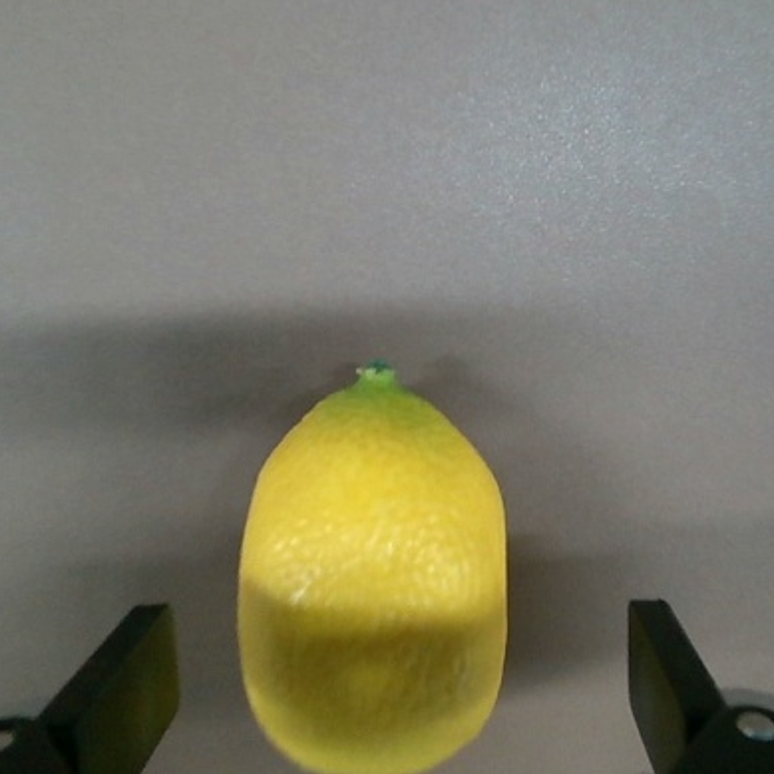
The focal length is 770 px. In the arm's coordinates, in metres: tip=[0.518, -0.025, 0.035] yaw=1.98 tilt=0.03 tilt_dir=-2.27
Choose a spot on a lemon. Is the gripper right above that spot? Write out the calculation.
Lemon: at (375, 587)
Where the gripper would land: (403, 613)
Gap right in the image: about -0.005 m
Gap up in the image: about 0.012 m
Image right, in the arm's axes = (cos(yaw), sin(yaw)) = (cos(1.98), sin(1.98)) = (-0.398, 0.917)
Image up, in the arm's axes = (-sin(yaw), cos(yaw)) = (-0.917, -0.398)
Move = gap right * image right + gap up * image up = -0.005 * (-0.398, 0.917) + 0.012 * (-0.917, -0.398) = (-0.009, -0.009) m
Goal = tip + move = (0.518, -0.025) + (-0.009, -0.009) = (0.509, -0.034) m
Distance to move = sqrt((-0.009)^2 + (-0.009)^2) = 0.013 m
Lined up (within 0.02 m)? 0.013 < 0.02, so yes
